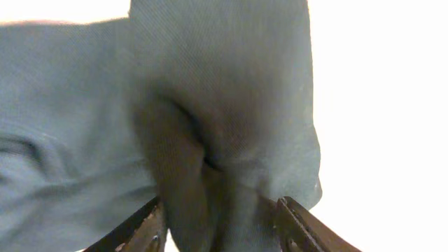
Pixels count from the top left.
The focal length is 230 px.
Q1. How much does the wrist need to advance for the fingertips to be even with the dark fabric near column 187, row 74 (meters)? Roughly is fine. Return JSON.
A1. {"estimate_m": 0.04}

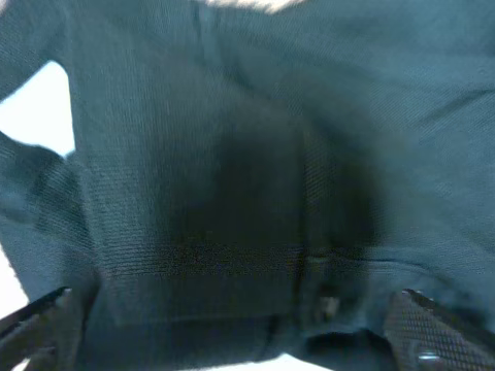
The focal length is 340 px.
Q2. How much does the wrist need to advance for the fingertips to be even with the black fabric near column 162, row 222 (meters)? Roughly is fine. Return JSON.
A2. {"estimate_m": 0.02}

